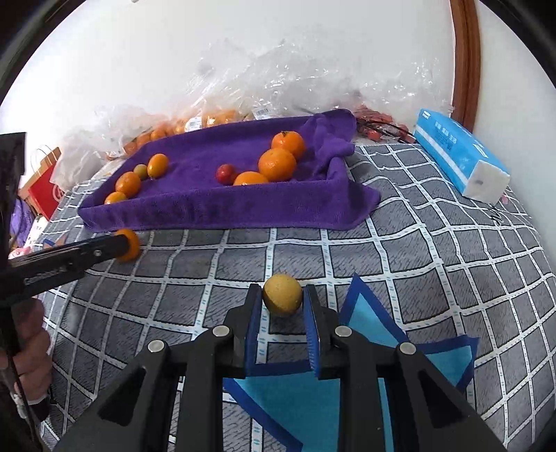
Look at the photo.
The checked quilt @ (400, 243) is how far from the camera (m)? Just the number. -> 0.151
Is the gap between the camera and point (237, 247) smaller than 0.09m? Return a boolean. -> false
Camera-to-point (442, 210) range (m)? Just the number. -> 0.166
